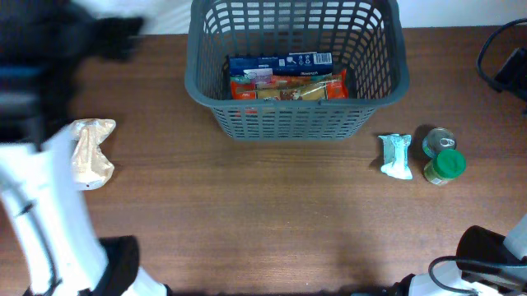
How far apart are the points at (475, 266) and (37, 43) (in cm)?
53.7
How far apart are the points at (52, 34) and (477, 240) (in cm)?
53.9
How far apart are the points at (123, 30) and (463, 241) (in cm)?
52.9
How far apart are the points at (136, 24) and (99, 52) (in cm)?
5.9
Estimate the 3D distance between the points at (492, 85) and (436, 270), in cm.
30.7
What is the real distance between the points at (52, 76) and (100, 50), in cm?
17.2
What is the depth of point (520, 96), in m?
0.534
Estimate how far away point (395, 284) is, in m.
0.724
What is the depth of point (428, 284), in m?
0.629
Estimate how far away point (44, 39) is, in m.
0.340
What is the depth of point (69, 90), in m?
0.349
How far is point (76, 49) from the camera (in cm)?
38.6
